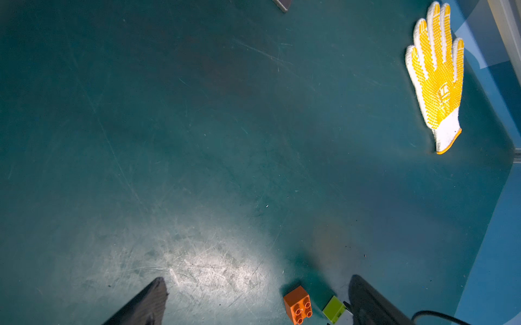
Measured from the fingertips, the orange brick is 7.7 inches away.
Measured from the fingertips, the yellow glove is 15.8 inches away.
